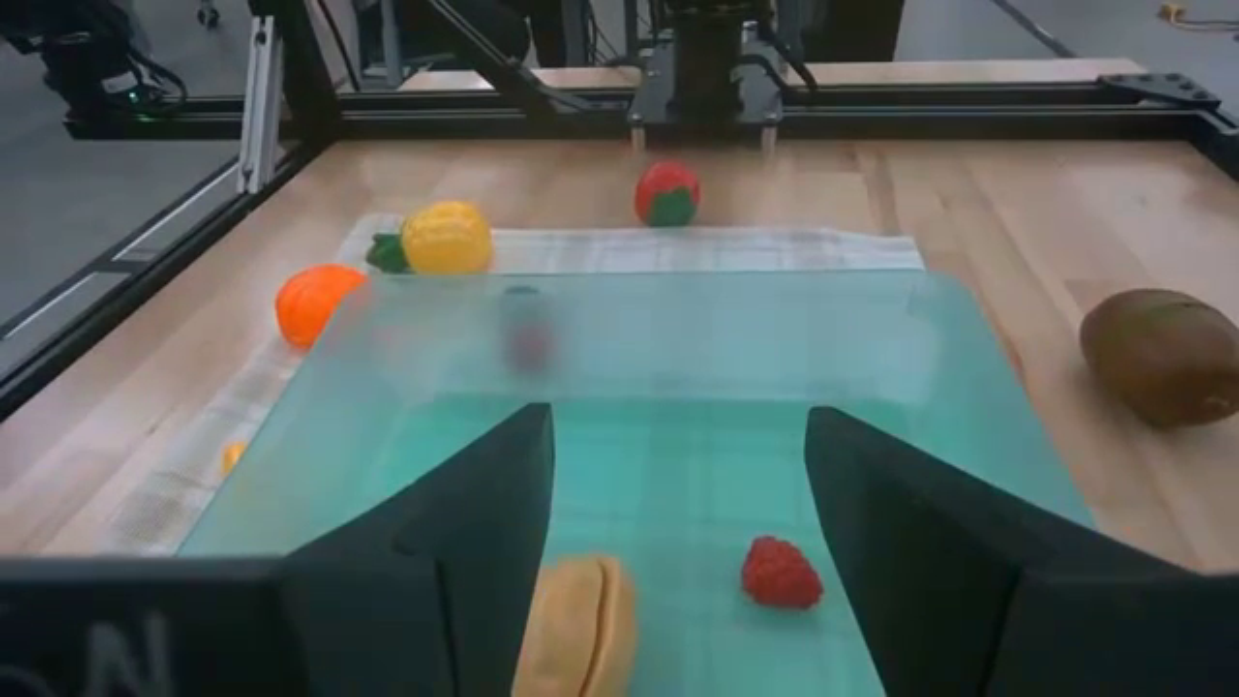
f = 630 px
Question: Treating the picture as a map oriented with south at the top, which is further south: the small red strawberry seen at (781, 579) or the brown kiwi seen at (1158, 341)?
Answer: The brown kiwi

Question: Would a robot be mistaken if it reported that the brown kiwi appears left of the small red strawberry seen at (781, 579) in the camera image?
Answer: Yes

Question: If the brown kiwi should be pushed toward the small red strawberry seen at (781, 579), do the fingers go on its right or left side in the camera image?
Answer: Right

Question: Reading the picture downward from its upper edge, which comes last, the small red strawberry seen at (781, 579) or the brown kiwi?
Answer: The small red strawberry

